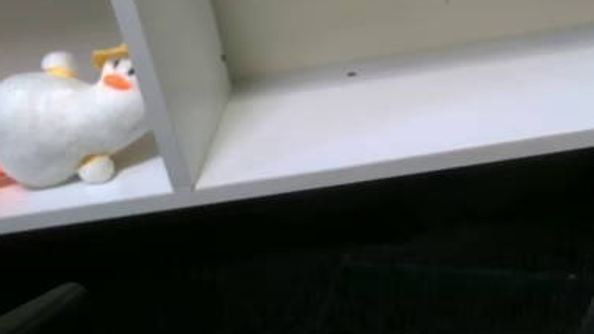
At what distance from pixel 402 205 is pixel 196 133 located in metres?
0.174

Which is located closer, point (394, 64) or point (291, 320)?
point (291, 320)

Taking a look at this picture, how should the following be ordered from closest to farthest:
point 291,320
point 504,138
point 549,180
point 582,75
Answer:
point 504,138, point 291,320, point 582,75, point 549,180

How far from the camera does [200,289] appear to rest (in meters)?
0.381

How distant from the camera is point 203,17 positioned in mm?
413

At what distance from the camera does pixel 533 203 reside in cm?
38.0

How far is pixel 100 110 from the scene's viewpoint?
1.140 feet

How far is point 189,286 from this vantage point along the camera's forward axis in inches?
15.17

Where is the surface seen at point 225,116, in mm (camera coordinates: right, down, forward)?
(-56, -42, 419)

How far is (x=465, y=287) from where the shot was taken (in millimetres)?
327

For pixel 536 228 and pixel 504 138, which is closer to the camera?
pixel 504 138

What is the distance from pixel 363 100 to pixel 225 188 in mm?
139

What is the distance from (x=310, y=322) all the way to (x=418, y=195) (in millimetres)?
146

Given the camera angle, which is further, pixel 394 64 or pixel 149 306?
pixel 394 64

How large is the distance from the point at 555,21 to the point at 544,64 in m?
0.092

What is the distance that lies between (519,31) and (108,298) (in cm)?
42.2

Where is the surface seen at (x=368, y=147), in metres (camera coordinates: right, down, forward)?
(0.047, -0.013, 0.332)

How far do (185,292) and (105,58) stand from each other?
17.6 centimetres

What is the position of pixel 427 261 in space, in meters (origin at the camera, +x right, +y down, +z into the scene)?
(0.091, 0.066, 0.353)

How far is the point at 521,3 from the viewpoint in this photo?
450mm

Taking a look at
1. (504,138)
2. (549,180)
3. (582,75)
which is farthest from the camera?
(549,180)

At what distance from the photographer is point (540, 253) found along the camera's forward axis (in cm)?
33.6

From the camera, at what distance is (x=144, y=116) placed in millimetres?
351
